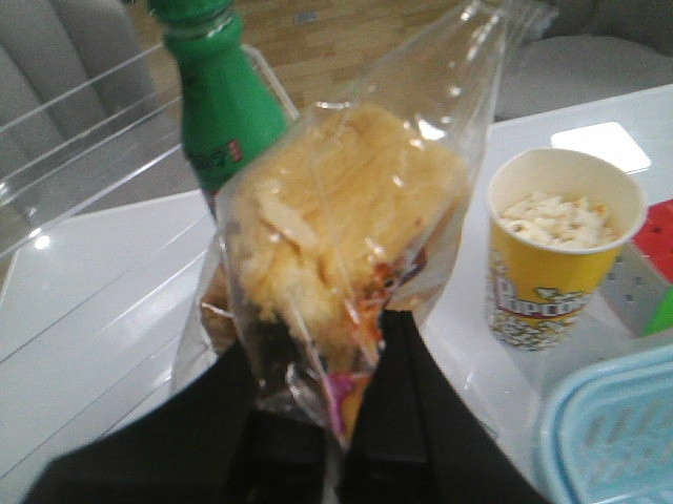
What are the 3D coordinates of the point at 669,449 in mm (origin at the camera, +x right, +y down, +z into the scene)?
(253, 169, 394)

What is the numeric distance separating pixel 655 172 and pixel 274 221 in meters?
0.70

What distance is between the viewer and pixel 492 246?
0.45m

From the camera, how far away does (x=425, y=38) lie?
170mm

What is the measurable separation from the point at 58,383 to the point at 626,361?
1.817 feet

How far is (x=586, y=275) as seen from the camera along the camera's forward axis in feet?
1.35

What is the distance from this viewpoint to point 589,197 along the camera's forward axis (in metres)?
0.45

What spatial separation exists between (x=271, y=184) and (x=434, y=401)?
62mm

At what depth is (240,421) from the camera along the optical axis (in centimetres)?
7.6

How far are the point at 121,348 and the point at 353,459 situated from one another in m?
0.59

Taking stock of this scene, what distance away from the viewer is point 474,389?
507mm

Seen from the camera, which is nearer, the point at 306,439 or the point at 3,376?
the point at 306,439

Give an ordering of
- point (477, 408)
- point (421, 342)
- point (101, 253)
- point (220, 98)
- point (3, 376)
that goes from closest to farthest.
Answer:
1. point (421, 342)
2. point (220, 98)
3. point (477, 408)
4. point (3, 376)
5. point (101, 253)

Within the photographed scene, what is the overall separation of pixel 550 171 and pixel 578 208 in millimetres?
40

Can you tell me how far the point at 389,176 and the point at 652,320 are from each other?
47.4 cm

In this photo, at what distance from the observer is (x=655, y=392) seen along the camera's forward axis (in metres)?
0.32

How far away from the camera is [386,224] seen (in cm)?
11.4

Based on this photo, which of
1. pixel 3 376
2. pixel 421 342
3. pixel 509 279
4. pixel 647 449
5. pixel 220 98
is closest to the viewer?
pixel 421 342

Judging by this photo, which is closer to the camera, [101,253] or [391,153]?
[391,153]

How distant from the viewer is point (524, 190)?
0.47m

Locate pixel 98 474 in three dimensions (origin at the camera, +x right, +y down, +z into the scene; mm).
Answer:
(-29, 30, 63)

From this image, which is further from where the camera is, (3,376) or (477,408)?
(3,376)

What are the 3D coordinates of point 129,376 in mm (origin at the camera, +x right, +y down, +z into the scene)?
(-227, 162, 567)
